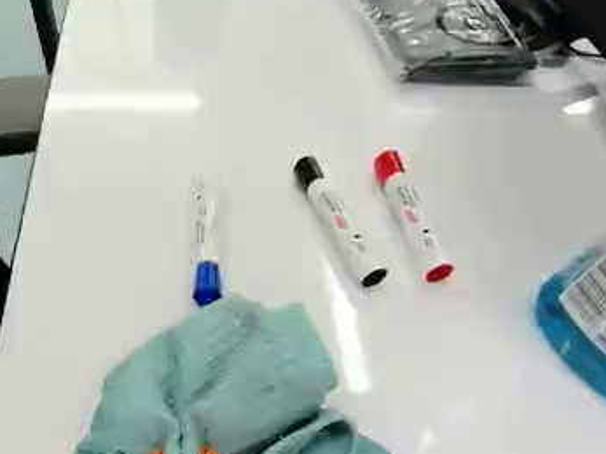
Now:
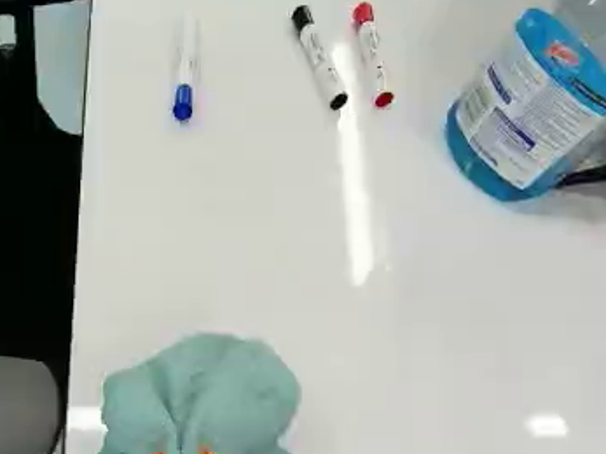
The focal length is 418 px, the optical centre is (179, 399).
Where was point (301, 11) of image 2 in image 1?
[305, 163]
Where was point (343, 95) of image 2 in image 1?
[381, 269]
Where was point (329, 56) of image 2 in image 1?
[352, 219]
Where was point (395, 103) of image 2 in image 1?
[454, 277]
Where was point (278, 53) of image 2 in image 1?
[281, 212]
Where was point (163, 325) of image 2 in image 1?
out of view
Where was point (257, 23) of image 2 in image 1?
[250, 177]
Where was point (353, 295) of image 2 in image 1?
out of view
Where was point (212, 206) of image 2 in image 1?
hidden
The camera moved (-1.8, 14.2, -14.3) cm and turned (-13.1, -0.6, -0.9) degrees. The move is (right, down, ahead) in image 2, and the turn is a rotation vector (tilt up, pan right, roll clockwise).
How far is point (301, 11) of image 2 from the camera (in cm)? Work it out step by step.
Match in image 1: (305, 163)
Lens distortion: too large to triangulate
Depth ≈ 40.5 cm
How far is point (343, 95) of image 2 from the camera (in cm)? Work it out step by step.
Match in image 1: (381, 269)
Lens distortion: small
Corrected for the turn = (381, 269) rotated by (13.1, 0.6, 0.9) degrees = (411, 157)
Disparity in x = 411 − 343 = 68 px
Pixels from centre = 411 − 179 = 232 px
Depth = (focal length × move right − pixels from centre × move ahead) ÷ disparity = (418 × (-1.8) − 232 × (-14.3)) ÷ 68 = (-752.4 − (-3317.6)) ÷ 68 = 2565.2 ÷ 68 = 37.7 cm
